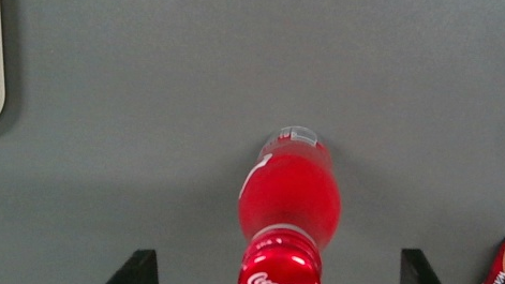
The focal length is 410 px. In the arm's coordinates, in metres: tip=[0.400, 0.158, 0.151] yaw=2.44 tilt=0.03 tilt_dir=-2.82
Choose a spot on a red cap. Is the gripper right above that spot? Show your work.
Red cap: pixel (282, 265)
Where the gripper would land: (274, 256)
Error right in the picture ≈ 0.003 m
Error up in the picture ≈ 0.003 m
Picture right, in the arm's axes = (cos(yaw), sin(yaw)) = (cos(2.44), sin(2.44)) = (-0.764, 0.645)
Picture up, in the arm's axes = (-sin(yaw), cos(yaw)) = (-0.645, -0.764)
Move = error right × picture right + error up × picture up = 0.003 × (-0.764, 0.645) + 0.003 × (-0.645, -0.764) = (-0.004, 0.000) m
Goal = tip + move = (0.400, 0.158) + (-0.004, 0.000) = (0.396, 0.158) m
Length of the move = √((-0.004)² + 0.000²) = 0.004 m
Lined up (within 0.02 m)? 0.004 < 0.02, so yes
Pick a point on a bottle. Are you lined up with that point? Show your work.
Bottle: pixel (290, 203)
Where the gripper would land: (274, 256)
Error right in the picture ≈ 0.006 m
Error up in the picture ≈ 0.012 m
Picture right, in the arm's axes = (cos(yaw), sin(yaw)) = (cos(2.44), sin(2.44)) = (-0.764, 0.645)
Picture up, in the arm's axes = (-sin(yaw), cos(yaw)) = (-0.645, -0.764)
Move = error right × picture right + error up × picture up = 0.006 × (-0.764, 0.645) + 0.012 × (-0.645, -0.764) = (-0.012, -0.005) m
Goal = tip + move = (0.400, 0.158) + (-0.012, -0.005) = (0.388, 0.153) m
Length of the move = √((-0.012)² + (-0.005)²) = 0.013 m
Lined up (within 0.02 m)? 0.013 < 0.02, so yes
